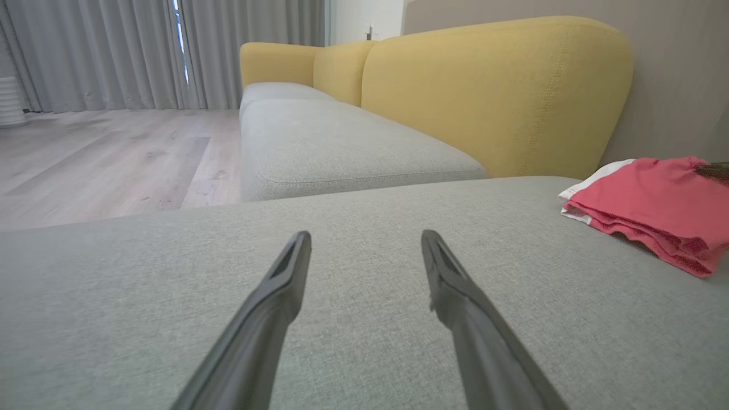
### How far into the scene is the point at (396, 191), counting from the camera?
Roughly 39.0 cm.

### How far into the scene is the point at (144, 251), counting from the camera?
Roughly 22.5 cm.

### How far into the scene is the point at (394, 150), counting from the camera?
Roughly 64.3 cm.

### How far into the scene is the point at (131, 364), counting from the camera?
Roughly 13.9 cm.

### How far into the scene is the point at (375, 313), counting from the camera?
Roughly 17.8 cm.

